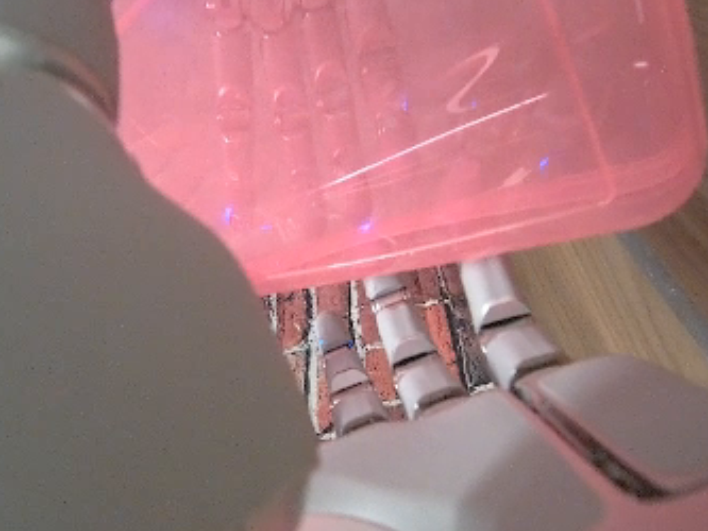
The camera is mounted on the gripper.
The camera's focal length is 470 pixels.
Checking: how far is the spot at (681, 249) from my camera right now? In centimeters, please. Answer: 30.9 centimeters
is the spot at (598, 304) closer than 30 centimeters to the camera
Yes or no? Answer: no
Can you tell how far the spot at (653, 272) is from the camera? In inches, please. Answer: 13.3 inches
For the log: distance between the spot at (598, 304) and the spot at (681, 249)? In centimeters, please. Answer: 11.2 centimeters
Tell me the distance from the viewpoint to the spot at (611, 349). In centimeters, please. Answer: 39.9 centimeters
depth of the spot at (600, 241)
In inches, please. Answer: 15.9 inches
